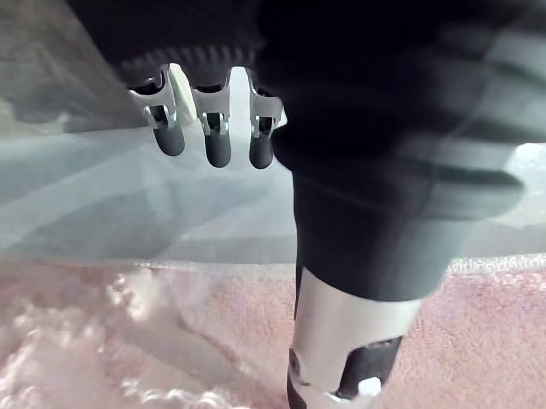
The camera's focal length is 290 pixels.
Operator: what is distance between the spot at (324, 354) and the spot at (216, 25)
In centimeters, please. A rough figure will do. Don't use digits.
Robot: Eight centimetres
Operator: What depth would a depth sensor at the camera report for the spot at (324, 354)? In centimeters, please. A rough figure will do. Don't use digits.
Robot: Seven centimetres
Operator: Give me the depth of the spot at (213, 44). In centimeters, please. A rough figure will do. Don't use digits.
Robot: Seven centimetres
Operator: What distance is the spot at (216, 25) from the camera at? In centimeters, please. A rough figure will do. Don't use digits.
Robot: Six centimetres
